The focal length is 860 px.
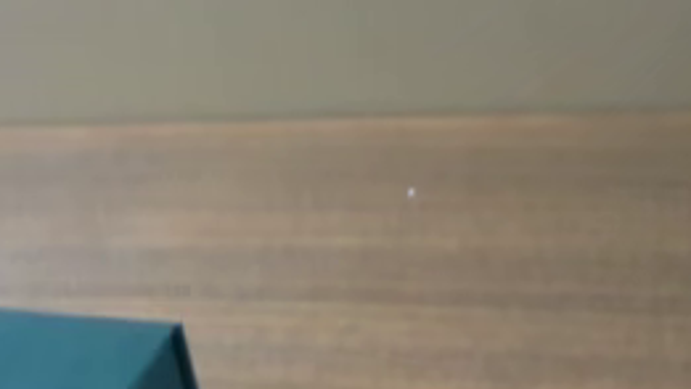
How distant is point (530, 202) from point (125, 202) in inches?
10.32

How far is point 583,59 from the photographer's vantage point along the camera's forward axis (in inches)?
23.35

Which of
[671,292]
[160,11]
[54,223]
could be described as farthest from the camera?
[160,11]

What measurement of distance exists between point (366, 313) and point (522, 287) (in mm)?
80

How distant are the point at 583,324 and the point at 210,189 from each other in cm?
27.5

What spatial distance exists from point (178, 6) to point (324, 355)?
0.335 meters

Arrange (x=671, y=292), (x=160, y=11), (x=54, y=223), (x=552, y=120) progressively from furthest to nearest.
(x=160, y=11) → (x=552, y=120) → (x=54, y=223) → (x=671, y=292)

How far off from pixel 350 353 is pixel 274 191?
179 mm

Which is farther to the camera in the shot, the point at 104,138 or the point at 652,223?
the point at 104,138

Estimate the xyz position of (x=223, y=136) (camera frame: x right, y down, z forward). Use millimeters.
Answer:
(-90, -44, 651)

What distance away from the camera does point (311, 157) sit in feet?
1.968

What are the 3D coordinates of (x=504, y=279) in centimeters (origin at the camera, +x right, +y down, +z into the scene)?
(8.3, 4.4, 44.3)

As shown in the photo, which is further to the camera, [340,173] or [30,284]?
[340,173]

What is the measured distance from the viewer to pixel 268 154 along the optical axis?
2.011 feet

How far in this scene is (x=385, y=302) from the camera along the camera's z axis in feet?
1.447

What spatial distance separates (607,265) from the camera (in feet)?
1.450

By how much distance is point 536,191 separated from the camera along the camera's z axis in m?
0.518

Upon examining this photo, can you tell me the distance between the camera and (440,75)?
623 millimetres

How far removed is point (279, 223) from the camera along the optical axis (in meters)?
0.524

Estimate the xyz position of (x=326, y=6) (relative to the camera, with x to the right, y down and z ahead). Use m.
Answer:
(-0.012, -0.136, 0.615)

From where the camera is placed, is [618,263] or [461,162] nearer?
[618,263]

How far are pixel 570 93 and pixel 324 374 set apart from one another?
0.313 metres

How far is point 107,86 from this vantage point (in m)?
0.688
